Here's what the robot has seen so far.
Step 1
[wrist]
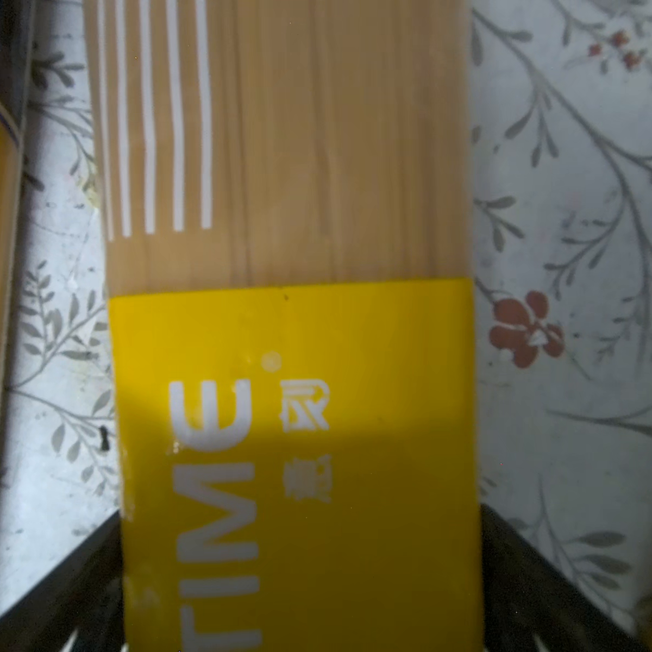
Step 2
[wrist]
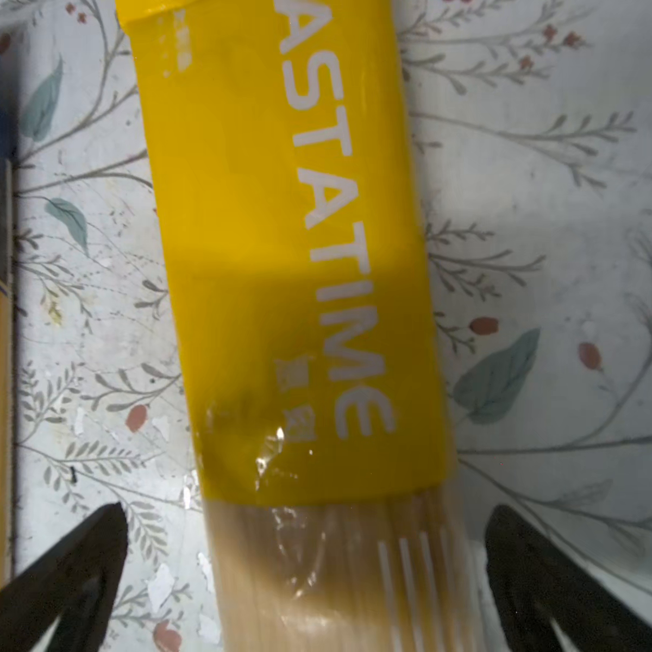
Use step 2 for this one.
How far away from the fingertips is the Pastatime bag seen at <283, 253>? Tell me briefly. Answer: Something like 67 millimetres.
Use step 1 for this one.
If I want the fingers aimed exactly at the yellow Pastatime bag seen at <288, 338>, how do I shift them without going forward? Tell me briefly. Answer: The offset is 2 millimetres left and 54 millimetres up.
